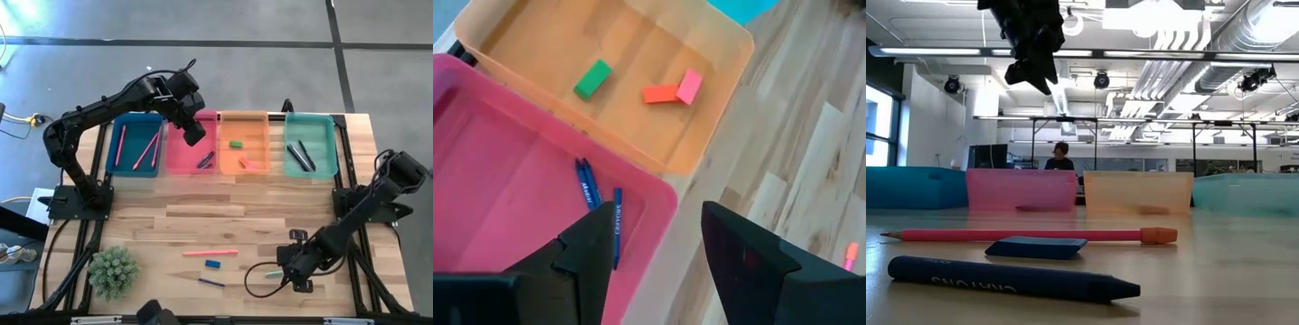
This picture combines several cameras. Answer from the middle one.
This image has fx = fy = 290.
The pink bin at 456,172 is located 265mm from the end effector's fingertips.
